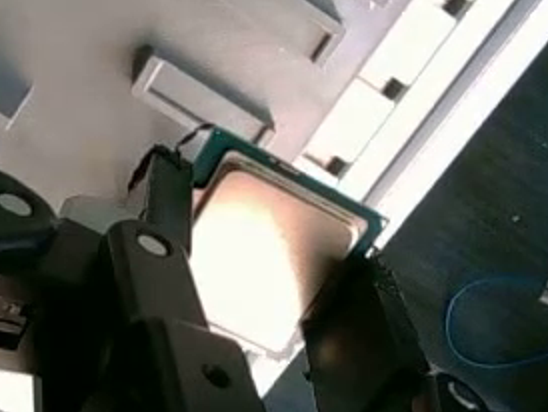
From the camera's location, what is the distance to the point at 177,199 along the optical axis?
130 millimetres

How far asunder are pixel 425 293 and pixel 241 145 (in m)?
1.281

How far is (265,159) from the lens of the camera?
0.467ft

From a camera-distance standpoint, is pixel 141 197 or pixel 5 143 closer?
pixel 141 197

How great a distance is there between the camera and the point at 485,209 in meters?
1.329

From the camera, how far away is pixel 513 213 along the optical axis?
133.8 centimetres

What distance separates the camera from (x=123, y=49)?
0.317 metres

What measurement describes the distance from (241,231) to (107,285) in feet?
0.150

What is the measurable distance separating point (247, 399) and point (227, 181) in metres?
0.061

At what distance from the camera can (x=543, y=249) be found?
1.369m

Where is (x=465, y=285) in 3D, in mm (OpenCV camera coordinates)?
(327, 139, 1387)

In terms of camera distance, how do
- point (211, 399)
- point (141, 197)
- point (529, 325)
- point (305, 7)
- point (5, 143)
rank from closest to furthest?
point (211, 399)
point (141, 197)
point (305, 7)
point (5, 143)
point (529, 325)

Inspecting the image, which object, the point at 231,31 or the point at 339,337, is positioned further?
the point at 231,31

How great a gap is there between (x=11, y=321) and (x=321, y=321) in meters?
0.067

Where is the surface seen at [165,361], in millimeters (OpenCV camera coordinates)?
(-12, 17, 85)

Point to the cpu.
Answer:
(271, 245)

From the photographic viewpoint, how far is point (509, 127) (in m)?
1.274

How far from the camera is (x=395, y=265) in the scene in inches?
53.39
